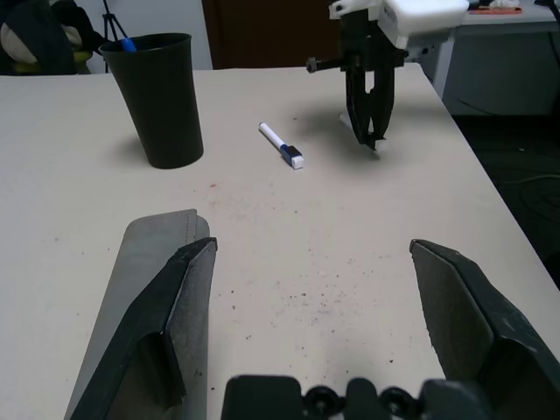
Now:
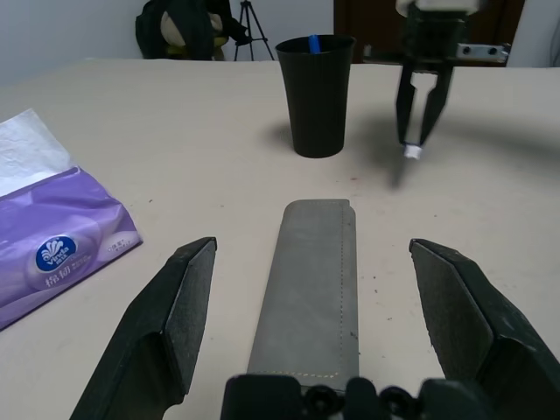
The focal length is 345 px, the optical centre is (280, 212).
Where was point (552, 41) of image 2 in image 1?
hidden
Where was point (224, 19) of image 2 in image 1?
[82, 32]
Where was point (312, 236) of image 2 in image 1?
[152, 258]
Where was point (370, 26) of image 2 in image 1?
[244, 39]
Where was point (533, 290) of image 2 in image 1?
[390, 273]
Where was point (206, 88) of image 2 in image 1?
[51, 105]
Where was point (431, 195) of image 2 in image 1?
[293, 192]
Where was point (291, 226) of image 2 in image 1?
[128, 249]
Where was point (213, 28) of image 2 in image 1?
[71, 42]
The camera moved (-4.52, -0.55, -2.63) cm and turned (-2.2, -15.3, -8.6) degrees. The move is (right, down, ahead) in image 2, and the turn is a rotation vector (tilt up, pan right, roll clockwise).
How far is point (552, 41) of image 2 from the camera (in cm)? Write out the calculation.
Same point in image 1: hidden, so can't triangulate
Depth ≈ 183.8 cm
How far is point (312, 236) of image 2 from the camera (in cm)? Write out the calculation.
Same point in image 1: (152, 258)
Lens distortion: small
With the camera's turn undone = (152, 258) rotated by (2.2, 15.3, 8.6) degrees = (245, 230)
Shift in x = 245 - 312 = -67 px
Pixels from centre = 245 - 280 = -35 px
Depth = (focal length * move right - pixels from centre * move ahead) / shift = (345 * (-4.52) - (-35) * (-2.63)) / (-67) = (-1559.4 - 92.05) / (-67) = -1651.45 / (-67) = 24.6 cm
